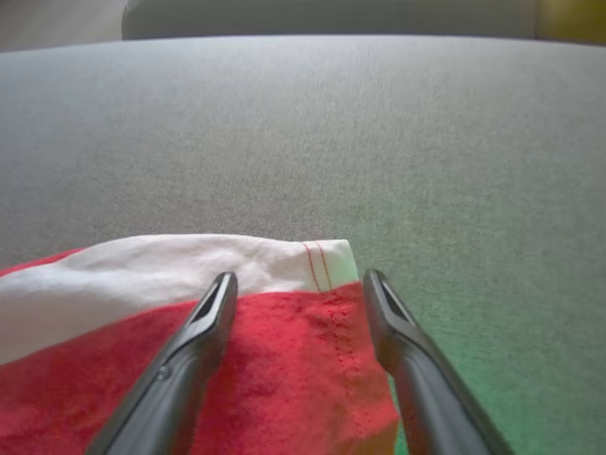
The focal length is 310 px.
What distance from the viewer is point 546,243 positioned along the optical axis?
136mm

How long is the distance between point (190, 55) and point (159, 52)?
4.0cm

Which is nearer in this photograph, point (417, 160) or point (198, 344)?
point (198, 344)

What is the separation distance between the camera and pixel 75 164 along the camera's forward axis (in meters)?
0.225

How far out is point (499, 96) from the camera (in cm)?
19.0

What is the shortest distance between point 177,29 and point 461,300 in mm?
531

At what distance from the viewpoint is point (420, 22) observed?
384mm

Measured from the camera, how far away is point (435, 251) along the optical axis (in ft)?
0.463

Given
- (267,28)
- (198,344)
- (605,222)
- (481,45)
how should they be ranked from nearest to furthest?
(198,344) → (605,222) → (481,45) → (267,28)

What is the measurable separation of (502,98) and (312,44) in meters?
0.146

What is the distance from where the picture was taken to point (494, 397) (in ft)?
0.357

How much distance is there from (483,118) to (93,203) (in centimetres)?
24.3

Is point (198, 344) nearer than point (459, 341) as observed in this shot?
Yes

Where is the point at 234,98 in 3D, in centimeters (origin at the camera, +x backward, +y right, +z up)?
(-23.3, -5.0, 9.4)

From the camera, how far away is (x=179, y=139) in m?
0.217

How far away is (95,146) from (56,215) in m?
0.062

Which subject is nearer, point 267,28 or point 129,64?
point 129,64

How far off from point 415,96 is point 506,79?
0.057 m

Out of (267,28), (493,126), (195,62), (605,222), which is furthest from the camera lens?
(267,28)

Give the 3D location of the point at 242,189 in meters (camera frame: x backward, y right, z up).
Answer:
(-0.180, -0.035, 0.022)

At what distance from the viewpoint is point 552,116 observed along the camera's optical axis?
175mm

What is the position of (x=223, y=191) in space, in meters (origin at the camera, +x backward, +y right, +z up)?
(-0.182, -0.047, 0.021)

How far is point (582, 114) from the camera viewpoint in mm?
174
